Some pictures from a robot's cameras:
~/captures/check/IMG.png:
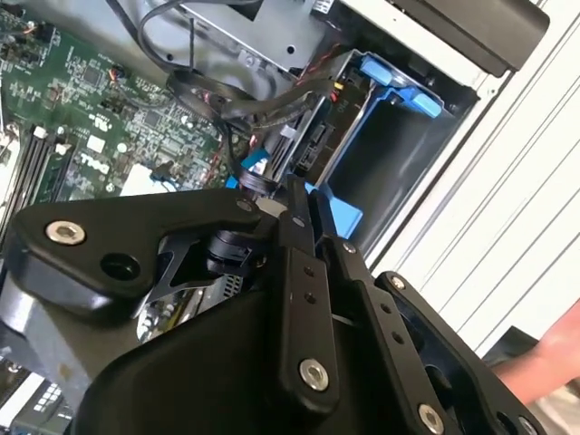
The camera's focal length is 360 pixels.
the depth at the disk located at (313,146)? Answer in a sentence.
The image puts the disk located at (313,146) at a depth of 203 mm.

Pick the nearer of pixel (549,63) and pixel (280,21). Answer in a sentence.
Of pixel (549,63) and pixel (280,21), nearest the camera position is pixel (280,21).

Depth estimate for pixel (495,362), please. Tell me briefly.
Along the camera's viewing axis, pixel (495,362) is 623 mm out.

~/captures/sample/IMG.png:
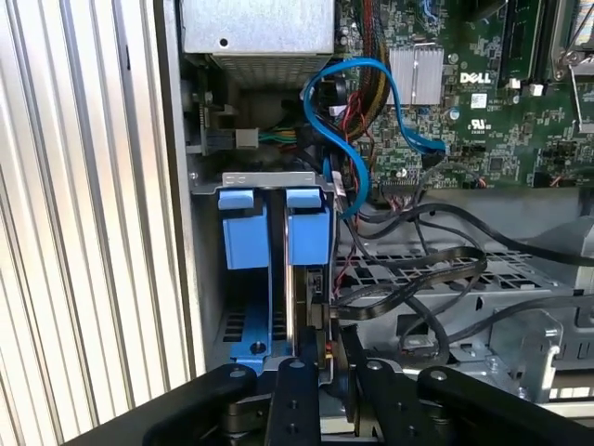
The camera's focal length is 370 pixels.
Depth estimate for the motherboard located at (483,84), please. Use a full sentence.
The distance between the camera and the motherboard located at (483,84) comes out to 305 mm.

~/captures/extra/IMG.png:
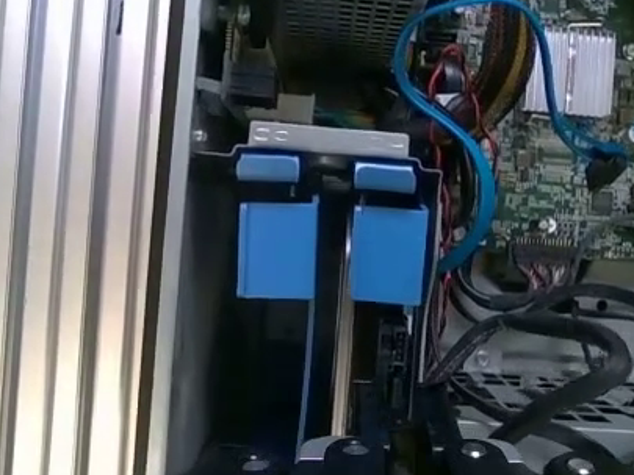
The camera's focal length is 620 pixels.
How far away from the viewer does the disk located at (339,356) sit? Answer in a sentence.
From where the picture was taken, the disk located at (339,356) is about 178 mm away.

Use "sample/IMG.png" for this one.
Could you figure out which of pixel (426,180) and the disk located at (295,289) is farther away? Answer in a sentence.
Given pixel (426,180) and the disk located at (295,289), the farther one from the lens is pixel (426,180).

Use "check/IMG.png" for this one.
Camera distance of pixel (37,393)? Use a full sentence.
The distance between the camera and pixel (37,393) comes out to 325 mm.

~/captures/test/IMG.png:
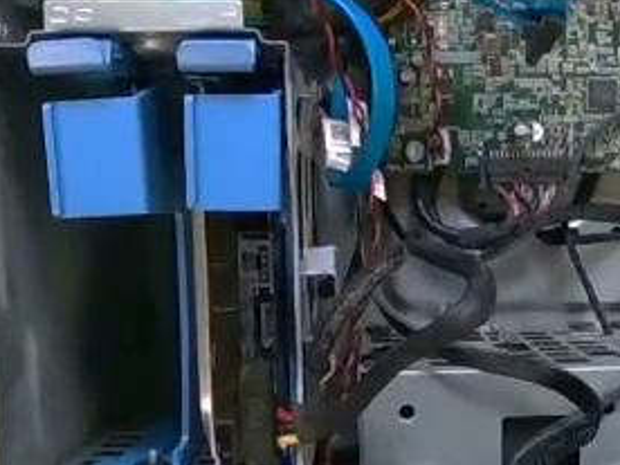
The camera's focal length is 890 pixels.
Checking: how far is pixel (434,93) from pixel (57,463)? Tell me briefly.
The distance of pixel (434,93) from pixel (57,463) is about 189 mm.

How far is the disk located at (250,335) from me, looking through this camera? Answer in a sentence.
The disk located at (250,335) has a depth from the camera of 212 mm.

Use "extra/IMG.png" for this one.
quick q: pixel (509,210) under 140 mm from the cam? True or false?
false

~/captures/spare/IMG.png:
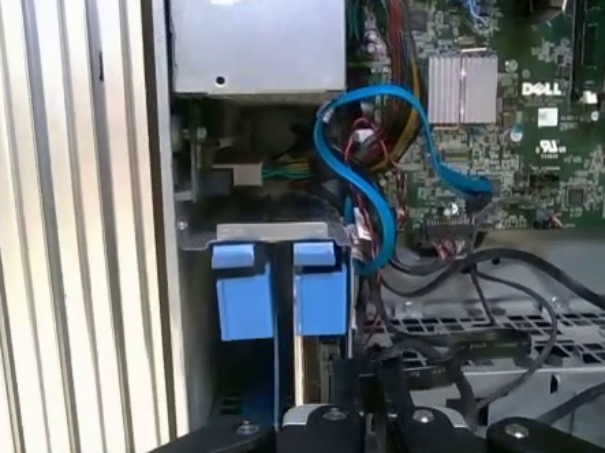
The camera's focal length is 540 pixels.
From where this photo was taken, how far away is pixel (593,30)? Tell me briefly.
The depth of pixel (593,30) is 321 mm.

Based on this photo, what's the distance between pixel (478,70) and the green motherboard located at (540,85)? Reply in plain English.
Straight-line distance, pixel (478,70) to the green motherboard located at (540,85): 46 mm.

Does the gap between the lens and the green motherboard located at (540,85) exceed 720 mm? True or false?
false

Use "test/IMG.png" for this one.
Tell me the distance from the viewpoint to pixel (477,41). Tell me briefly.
The distance from the camera to pixel (477,41) is 340 mm.

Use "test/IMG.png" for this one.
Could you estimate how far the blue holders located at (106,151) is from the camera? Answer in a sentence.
The blue holders located at (106,151) have a depth from the camera of 209 mm.

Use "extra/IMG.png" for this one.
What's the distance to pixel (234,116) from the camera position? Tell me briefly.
The z-distance from the camera to pixel (234,116) is 190 mm.

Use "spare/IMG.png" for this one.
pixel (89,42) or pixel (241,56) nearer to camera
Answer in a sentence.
Weighing pixel (89,42) against pixel (241,56) for camera distance, the nearer is pixel (241,56).

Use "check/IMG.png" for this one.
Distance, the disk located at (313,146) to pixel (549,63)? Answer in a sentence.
Pixel (549,63) lies at a distance from the disk located at (313,146) of about 271 mm.

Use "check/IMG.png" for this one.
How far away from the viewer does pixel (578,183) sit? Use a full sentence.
The distance between the camera and pixel (578,183) comes out to 365 mm.

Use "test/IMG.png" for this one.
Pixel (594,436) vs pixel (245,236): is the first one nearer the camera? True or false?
false

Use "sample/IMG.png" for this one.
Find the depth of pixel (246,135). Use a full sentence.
The distance between the camera and pixel (246,135) comes out to 218 mm.

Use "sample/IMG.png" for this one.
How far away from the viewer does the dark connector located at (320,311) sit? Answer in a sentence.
The z-distance from the camera to the dark connector located at (320,311) is 198 mm.

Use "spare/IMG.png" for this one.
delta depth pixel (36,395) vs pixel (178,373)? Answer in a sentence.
The distance from the camera to pixel (36,395) exceeds that to pixel (178,373) by 167 mm.

